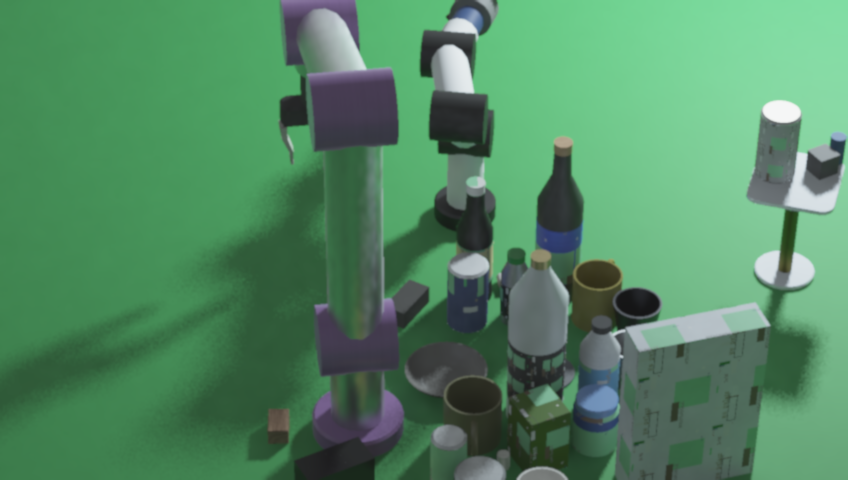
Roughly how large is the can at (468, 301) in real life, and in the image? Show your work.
Real size ≈ 13.4 cm
Edge pixels: (468, 252), (468, 333)
Size in the image = 333 − 252 = 81 px
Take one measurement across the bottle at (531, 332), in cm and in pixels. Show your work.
Real size ≈ 8.7 cm
Edge pixels: (508, 332), (566, 334)
Size in the image = √((566 − 508)² + (334 − 332)²) = 58 px
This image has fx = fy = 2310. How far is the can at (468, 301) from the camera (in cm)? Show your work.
Depth = focal length × real size ÷ size in the image = 2310 × 13.4 ÷ 81 = 382.1 cm
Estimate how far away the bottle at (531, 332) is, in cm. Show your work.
Depth = focal length × real size ÷ size in the image = 2310 × 8.7 ÷ 58 = 346.5 cm
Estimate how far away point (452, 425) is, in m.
3.360
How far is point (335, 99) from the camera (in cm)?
310.7
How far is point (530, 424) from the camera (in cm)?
339.4
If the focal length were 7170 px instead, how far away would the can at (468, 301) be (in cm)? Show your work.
Depth = focal length × real size ÷ size in the image = 7170 × 13.4 ÷ 81 = 1186.1 cm
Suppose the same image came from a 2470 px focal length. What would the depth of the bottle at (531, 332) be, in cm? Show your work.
Depth = focal length × real size ÷ size in the image = 2470 × 8.7 ÷ 58 = 370.5 cm
